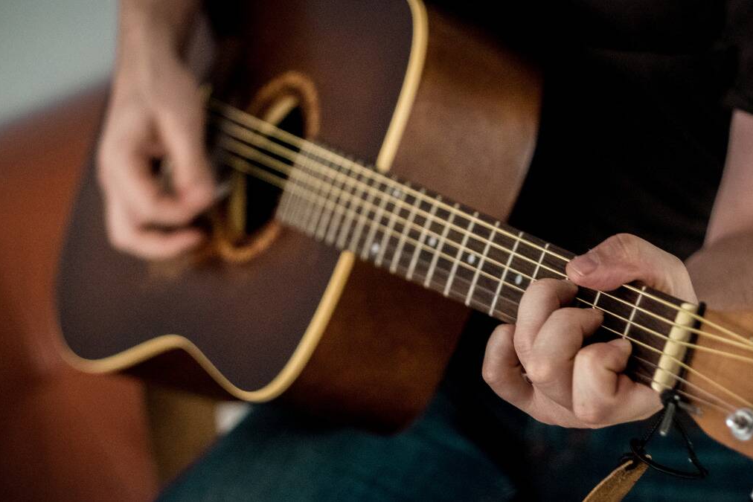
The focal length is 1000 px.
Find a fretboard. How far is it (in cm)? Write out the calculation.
Pixel: (439, 240)
Opposite edges: (225, 147), (668, 333)
Apparent size = √((668 − 225)² + (333 − 147)²) = 480 px
True size ≈ 38.0 cm
Distance = focal length × true size ÷ apparent size = 1000 × 38.0 ÷ 480 = 79.2 cm
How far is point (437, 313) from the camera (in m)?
0.956
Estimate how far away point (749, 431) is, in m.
0.630
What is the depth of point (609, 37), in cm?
83.3
